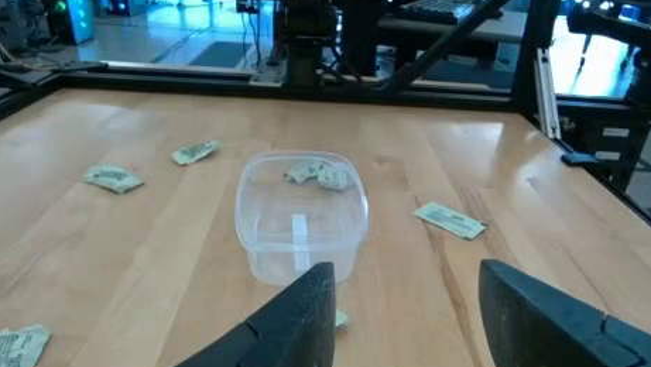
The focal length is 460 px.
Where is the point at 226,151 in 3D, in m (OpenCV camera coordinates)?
(-0.113, -0.036, 0.541)

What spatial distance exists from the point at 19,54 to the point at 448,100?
4.485 meters

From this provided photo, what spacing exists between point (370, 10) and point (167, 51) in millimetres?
3578

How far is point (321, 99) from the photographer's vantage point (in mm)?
733

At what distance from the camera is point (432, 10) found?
1.164 meters

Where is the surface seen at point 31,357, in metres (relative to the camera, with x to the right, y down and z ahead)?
(-0.166, 0.099, 0.268)

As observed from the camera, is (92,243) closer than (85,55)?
Yes

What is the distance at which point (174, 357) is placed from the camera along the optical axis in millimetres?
270

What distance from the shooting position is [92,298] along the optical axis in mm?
314

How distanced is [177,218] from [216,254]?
0.070 meters

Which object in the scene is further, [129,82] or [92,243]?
[129,82]

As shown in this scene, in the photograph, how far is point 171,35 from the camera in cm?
477.7

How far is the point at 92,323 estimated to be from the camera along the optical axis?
0.294 metres

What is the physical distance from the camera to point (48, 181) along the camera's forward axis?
0.461 metres

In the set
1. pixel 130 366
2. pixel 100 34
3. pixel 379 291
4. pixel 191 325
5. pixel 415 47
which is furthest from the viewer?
pixel 100 34

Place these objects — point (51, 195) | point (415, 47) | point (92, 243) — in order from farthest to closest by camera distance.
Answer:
point (415, 47) → point (51, 195) → point (92, 243)

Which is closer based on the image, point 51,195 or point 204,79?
point 51,195

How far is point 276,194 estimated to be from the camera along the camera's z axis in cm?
45.2

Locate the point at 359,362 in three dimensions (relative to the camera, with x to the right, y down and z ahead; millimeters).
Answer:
(20, 107, 269)

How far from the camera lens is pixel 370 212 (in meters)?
0.427

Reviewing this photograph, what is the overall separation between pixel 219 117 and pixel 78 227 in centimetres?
28.9

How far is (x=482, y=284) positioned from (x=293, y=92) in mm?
658

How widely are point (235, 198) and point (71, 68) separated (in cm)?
48.0
